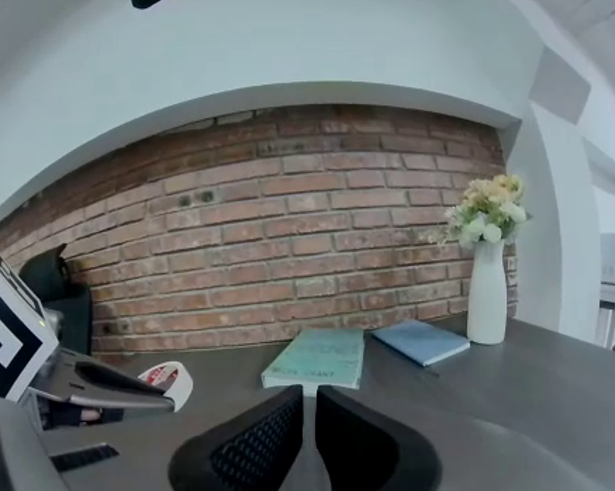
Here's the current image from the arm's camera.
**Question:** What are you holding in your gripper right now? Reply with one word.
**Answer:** Nothing

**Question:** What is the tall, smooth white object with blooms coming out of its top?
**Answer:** A vase of flowers

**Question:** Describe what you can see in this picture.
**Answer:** Your black gripper fingers are above a dark grey surface with a teal book, a blue book and a white vase of flowers, in front of a brick wall, with some equipment on the left.

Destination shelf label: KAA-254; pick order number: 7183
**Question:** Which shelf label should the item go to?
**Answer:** KAA-254

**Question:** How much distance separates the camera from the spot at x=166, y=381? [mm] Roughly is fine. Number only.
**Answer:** 180

